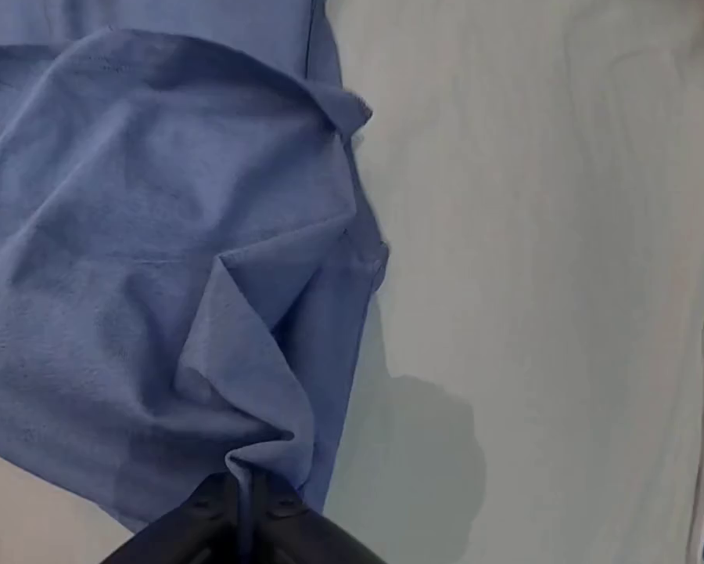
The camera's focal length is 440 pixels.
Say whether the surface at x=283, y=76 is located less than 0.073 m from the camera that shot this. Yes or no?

No

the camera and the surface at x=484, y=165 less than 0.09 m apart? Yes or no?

No

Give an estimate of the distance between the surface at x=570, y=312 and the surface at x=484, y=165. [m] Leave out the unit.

0.081

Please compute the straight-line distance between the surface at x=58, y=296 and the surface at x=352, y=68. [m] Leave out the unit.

0.174

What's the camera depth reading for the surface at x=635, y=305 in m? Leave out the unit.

0.214

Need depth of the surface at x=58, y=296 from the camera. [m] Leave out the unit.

0.120

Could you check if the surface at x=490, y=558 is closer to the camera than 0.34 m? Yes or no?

Yes

